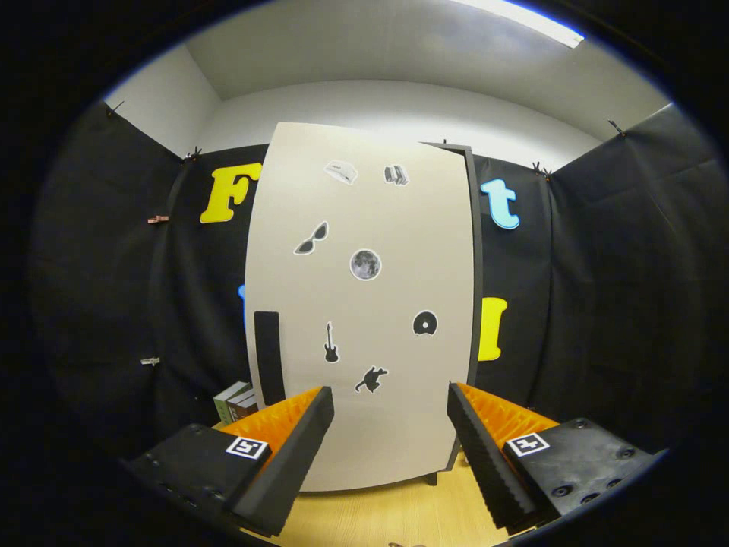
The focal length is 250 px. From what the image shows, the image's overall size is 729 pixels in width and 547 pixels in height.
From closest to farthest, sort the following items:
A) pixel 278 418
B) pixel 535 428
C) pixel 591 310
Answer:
1. pixel 535 428
2. pixel 278 418
3. pixel 591 310

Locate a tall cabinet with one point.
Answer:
(361, 304)

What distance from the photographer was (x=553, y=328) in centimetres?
91.6

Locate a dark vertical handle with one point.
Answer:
[269,357]

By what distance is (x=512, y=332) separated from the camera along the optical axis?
0.97m

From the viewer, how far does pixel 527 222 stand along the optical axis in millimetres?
1001

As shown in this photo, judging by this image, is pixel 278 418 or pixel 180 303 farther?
pixel 180 303

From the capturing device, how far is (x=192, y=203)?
0.95 meters

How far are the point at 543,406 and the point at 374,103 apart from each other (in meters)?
2.06

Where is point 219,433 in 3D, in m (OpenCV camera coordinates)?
(-0.063, 0.073, 0.068)

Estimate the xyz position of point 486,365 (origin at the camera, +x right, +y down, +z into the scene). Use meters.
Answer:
(0.554, 0.484, 0.974)

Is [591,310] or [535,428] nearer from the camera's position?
[535,428]

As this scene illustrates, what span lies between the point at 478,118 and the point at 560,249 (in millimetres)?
959

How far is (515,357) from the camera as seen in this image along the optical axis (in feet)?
3.15

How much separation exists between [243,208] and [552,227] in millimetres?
1466

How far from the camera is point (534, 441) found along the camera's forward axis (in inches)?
2.08

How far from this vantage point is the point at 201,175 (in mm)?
975

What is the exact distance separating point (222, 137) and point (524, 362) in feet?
7.19

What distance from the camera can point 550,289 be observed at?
0.98m
